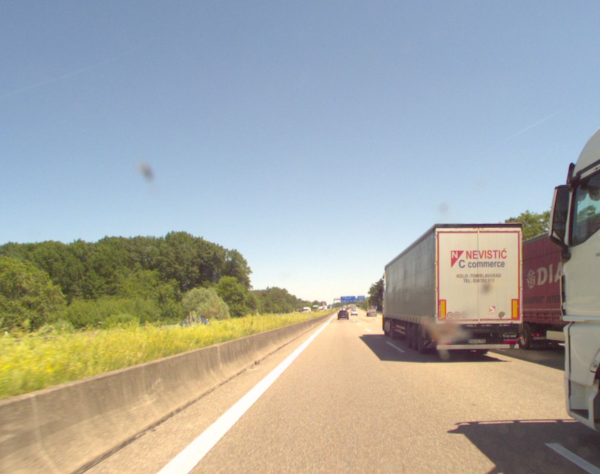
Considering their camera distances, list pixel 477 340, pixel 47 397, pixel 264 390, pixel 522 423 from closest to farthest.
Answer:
pixel 47 397 < pixel 522 423 < pixel 264 390 < pixel 477 340

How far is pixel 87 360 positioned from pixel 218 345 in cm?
471

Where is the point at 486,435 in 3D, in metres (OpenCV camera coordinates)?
(2.33, 2.44, 5.28)

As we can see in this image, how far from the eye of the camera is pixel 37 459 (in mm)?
3981

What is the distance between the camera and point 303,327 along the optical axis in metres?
33.5

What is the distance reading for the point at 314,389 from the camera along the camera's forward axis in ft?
29.7

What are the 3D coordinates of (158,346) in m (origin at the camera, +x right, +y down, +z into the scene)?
(-2.52, 1.99, 8.26)

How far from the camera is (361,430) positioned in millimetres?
5840

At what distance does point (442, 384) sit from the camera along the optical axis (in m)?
9.18

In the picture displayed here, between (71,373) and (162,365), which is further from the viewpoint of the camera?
(162,365)

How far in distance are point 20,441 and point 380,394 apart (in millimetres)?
6056

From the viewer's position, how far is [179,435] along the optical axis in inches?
225

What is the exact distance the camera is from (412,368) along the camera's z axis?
39.2 ft

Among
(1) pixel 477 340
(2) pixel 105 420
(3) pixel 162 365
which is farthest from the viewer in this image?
(1) pixel 477 340

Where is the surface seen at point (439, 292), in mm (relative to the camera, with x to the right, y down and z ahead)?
(3769, 1491, 12032)

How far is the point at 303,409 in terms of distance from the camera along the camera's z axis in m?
7.16

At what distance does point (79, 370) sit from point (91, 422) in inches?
33.4

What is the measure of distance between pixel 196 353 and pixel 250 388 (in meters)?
1.40

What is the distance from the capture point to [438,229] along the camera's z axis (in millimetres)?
12303

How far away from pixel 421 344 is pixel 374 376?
5327mm

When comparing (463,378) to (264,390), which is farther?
(463,378)

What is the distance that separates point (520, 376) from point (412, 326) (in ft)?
23.4
